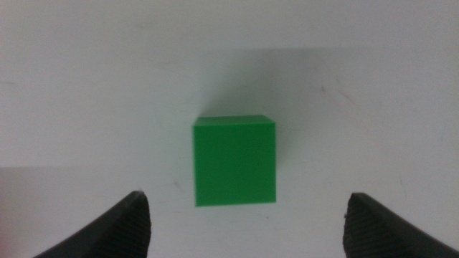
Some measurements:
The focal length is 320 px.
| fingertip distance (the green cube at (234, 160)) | 81 mm |
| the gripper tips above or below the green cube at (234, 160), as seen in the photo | below |
